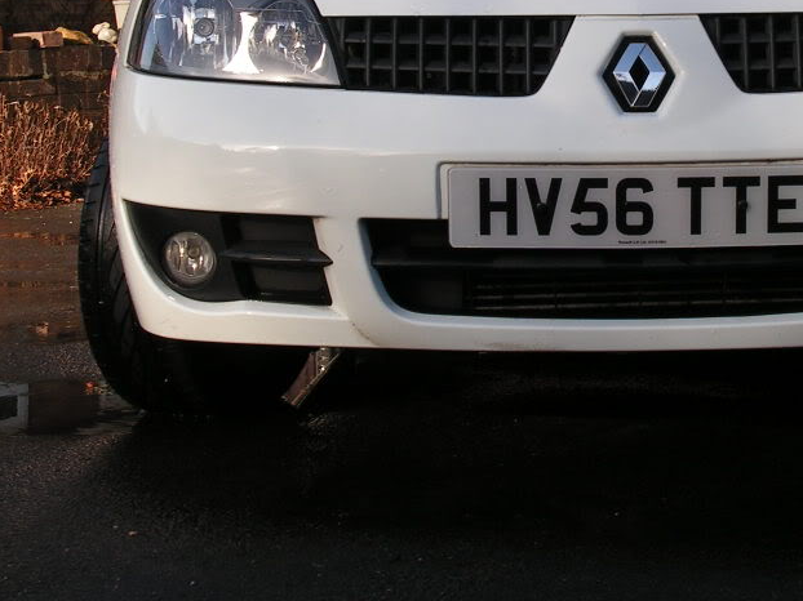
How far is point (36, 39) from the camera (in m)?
9.066
